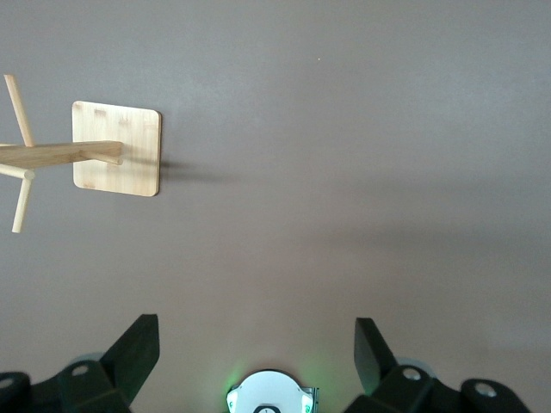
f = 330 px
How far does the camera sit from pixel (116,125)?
60.5 centimetres.
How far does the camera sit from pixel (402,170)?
61.7 centimetres.
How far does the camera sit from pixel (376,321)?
68.8 centimetres.
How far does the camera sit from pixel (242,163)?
62.3 centimetres.
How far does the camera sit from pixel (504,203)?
62.5 centimetres.
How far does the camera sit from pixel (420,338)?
69.4 centimetres.
